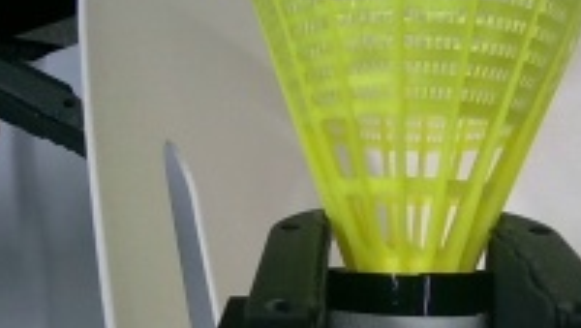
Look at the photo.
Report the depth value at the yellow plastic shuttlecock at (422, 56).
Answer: 83 millimetres
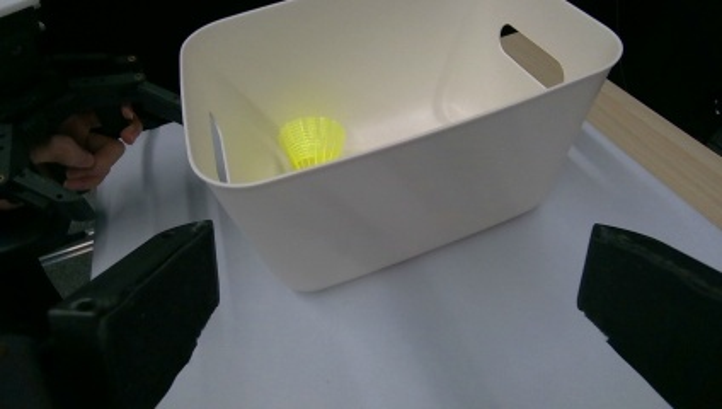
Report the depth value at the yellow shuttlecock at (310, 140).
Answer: 342 millimetres
